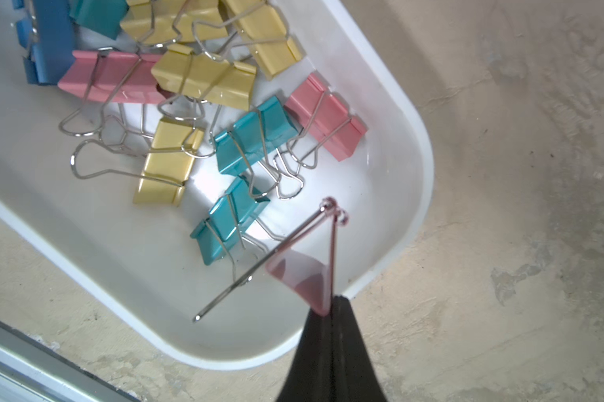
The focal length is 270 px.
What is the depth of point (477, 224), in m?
0.211
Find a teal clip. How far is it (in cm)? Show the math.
Pixel: (236, 209)
Edges: (201, 253), (249, 195)
Apparent size = √((249 − 201)² + (253 − 195)²) = 75 px
Actual size ≈ 4.7 cm
Depth = focal length × actual size / apparent size = 270 × 4.7 / 75 = 16.9 cm
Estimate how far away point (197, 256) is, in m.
0.173
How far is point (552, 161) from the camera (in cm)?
20.8
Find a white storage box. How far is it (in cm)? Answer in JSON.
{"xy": [125, 247], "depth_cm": 14.3}
